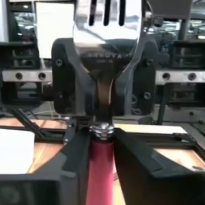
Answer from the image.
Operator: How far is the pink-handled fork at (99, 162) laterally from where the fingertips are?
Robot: Left 0.3 centimeters
